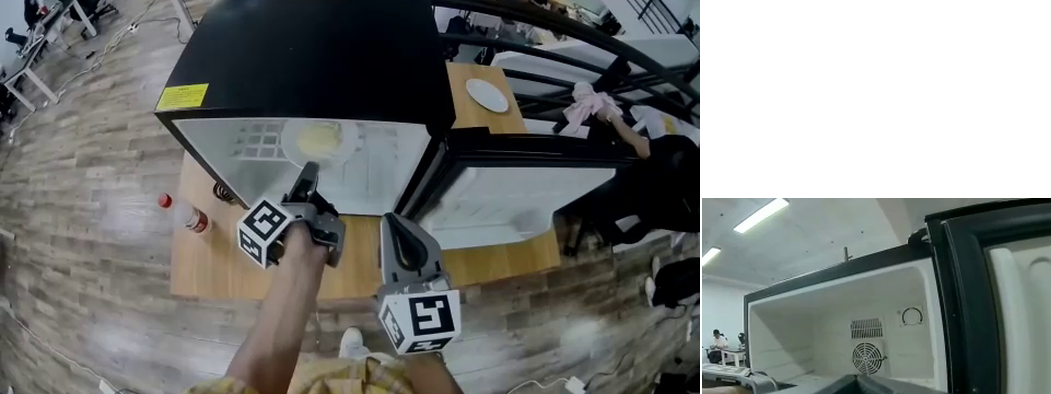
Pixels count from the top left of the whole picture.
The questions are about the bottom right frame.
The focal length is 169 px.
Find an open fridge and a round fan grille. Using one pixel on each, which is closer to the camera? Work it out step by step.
Open fridge: pixel (834, 336), depth ≈ 46.5 cm
Round fan grille: pixel (865, 359), depth ≈ 40.0 cm
Comparison: 40.0 < 46.5
Closer: round fan grille
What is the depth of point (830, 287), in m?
0.24
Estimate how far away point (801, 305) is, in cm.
35.1
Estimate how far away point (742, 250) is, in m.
4.35
